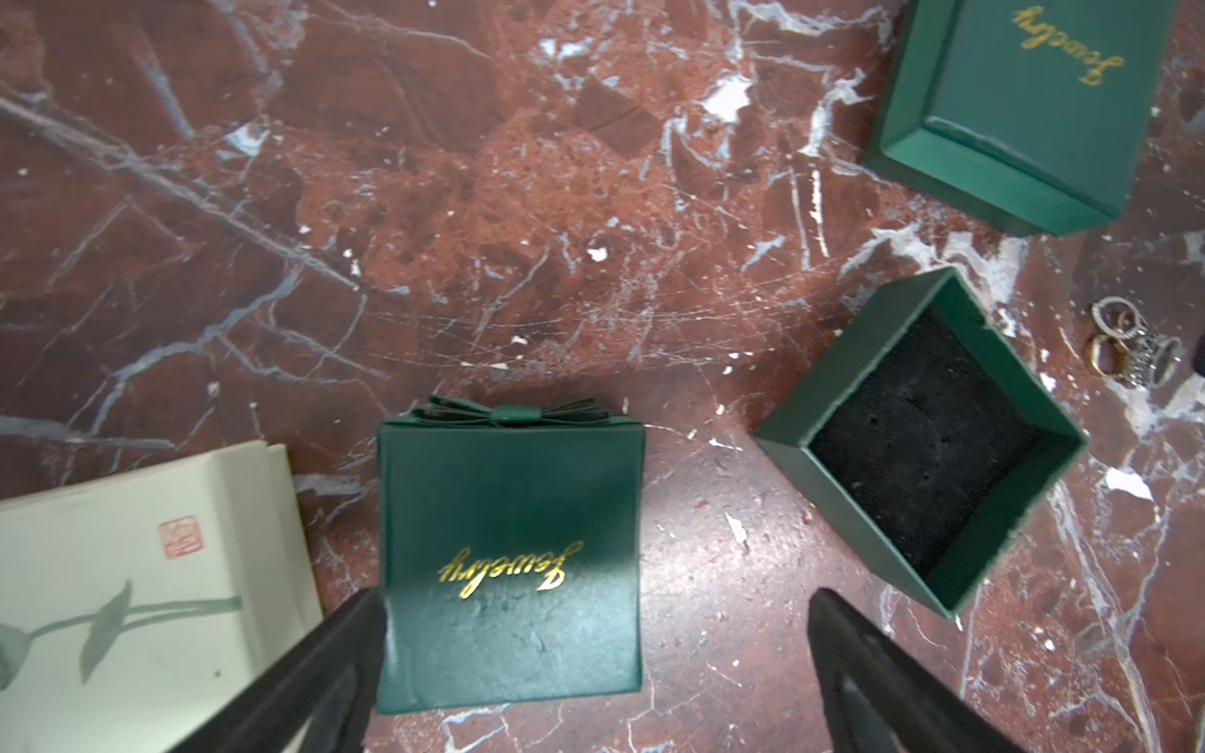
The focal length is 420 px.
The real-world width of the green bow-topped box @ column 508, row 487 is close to 8.0 cm.
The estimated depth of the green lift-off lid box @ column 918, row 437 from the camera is 15.8 cm.
